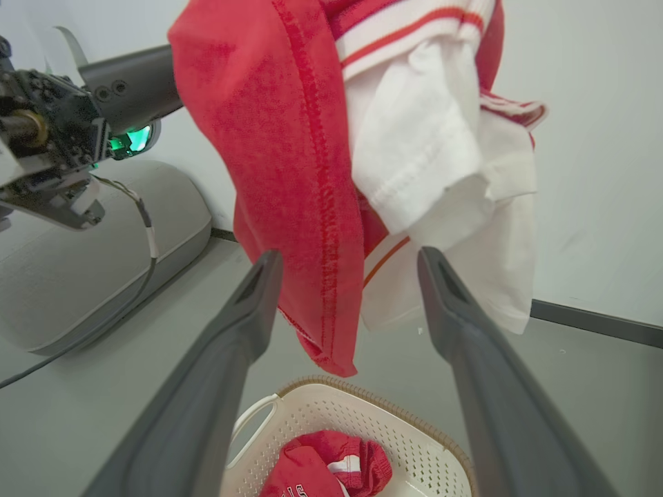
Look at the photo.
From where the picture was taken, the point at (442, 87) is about 3.2 inches away.
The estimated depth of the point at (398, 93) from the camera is 3.5 inches.
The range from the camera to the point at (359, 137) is 3.8 inches.
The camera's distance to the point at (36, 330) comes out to 23.8 inches.
